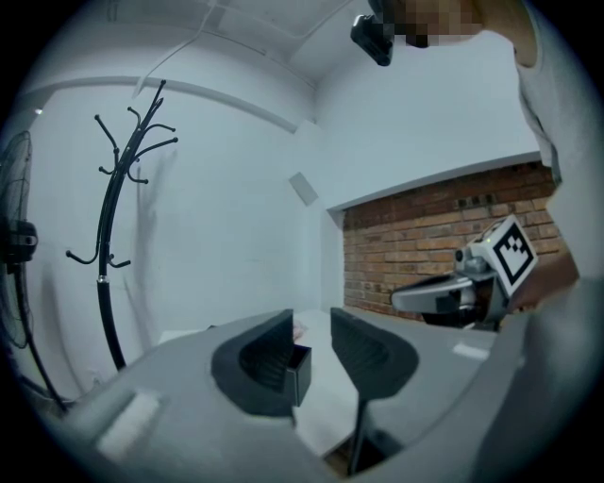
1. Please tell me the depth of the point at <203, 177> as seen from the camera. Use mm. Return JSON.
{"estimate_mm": 603}
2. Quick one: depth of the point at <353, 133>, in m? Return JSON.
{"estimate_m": 0.756}
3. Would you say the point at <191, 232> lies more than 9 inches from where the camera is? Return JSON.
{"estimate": true}
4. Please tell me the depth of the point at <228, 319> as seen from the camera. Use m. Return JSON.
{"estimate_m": 0.618}
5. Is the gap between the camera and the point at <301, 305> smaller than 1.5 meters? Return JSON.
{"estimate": true}
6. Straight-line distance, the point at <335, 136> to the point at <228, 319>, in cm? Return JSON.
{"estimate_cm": 131.8}
